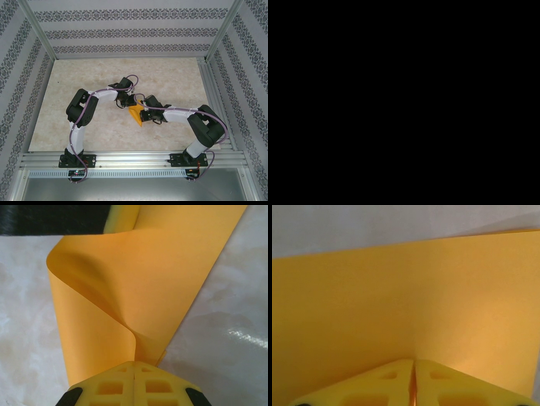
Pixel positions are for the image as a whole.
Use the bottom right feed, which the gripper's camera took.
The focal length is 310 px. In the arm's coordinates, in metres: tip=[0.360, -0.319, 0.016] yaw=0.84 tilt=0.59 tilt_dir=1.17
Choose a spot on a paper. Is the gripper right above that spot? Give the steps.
Paper: pixel (401, 298)
Spot straight below the gripper: (413, 372)
Error right in the picture: about -0.005 m
Error up in the picture: about 0.026 m
Picture right, in the arm's axes = (cos(yaw), sin(yaw)) = (cos(0.84), sin(0.84)) = (0.667, 0.745)
Picture up, in the arm's axes = (-sin(yaw), cos(yaw)) = (-0.745, 0.667)
Move = error right * picture right + error up * picture up = -0.005 * (0.667, 0.745) + 0.026 * (-0.745, 0.667) = (-0.023, 0.014) m
Goal = tip + move = (0.360, -0.319) + (-0.023, 0.014) = (0.337, -0.305) m
Distance to move = sqrt((-0.023)^2 + 0.014^2) = 0.027 m
Lined up (within 0.02 m)? 0.027 >= 0.02, so no
